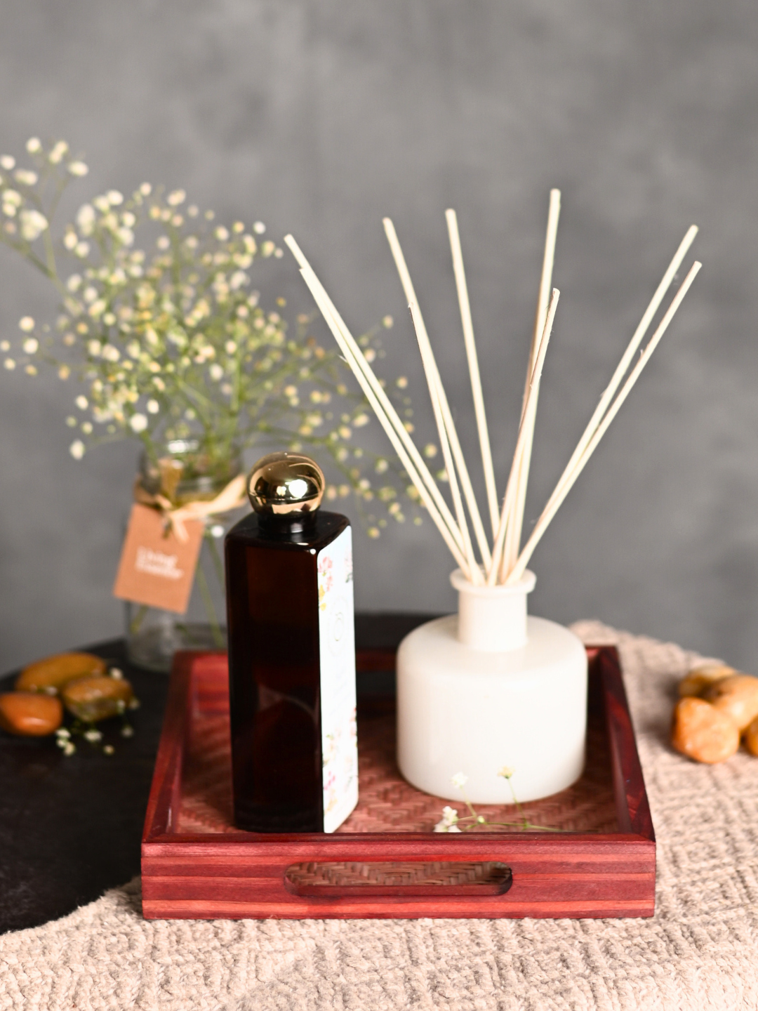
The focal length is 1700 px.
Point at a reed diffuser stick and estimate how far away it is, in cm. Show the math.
Pixel: (537, 335)
Endpoints: (507, 569), (555, 189)
Apparent size = √((555 − 507)² + (569 − 189)²) = 383 px
Real size ≈ 16.7 cm
Depth = focal length × real size ÷ apparent size = 1700 × 16.7 ÷ 383 = 74.1 cm
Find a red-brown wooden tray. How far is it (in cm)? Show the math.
Pixel: (392, 825)
Endpoints: (146, 817), (651, 833)
Apparent size = √((651 − 146)² + (833 − 817)²) = 505 px
Real size ≈ 20.6 cm
Depth = focal length × real size ÷ apparent size = 1700 × 20.6 ÷ 505 = 69.3 cm
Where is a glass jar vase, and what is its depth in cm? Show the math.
Pixel: (207, 585)
Endpoints: (167, 671), (195, 441)
Apparent size = √((195 − 167)² + (671 − 441)²) = 232 px
Real size ≈ 13.3 cm
Depth = focal length × real size ÷ apparent size = 1700 × 13.3 ÷ 232 = 97.5 cm
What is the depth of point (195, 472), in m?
0.93
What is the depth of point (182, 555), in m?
0.93
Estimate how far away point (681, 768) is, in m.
0.82
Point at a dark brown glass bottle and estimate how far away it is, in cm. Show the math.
Pixel: (292, 653)
Endpoints: (286, 453), (295, 829)
Apparent size = √((295 − 286)² + (829 − 453)²) = 376 px
Real size ≈ 15.5 cm
Depth = focal length × real size ÷ apparent size = 1700 × 15.5 ÷ 376 = 70.1 cm
